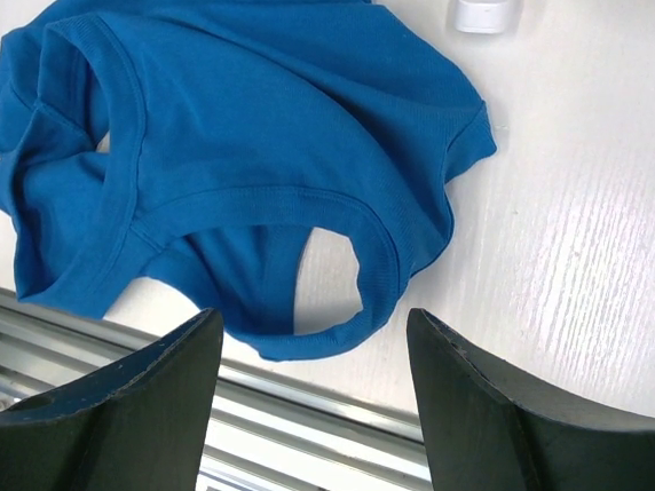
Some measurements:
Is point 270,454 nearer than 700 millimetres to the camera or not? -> yes
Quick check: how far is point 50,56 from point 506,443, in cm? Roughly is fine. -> roughly 34 centimetres
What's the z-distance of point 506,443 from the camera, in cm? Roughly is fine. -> roughly 7 centimetres
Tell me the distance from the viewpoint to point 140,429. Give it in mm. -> roughly 80 millimetres
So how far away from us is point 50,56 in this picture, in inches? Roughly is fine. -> roughly 11 inches
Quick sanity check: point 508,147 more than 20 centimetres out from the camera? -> yes
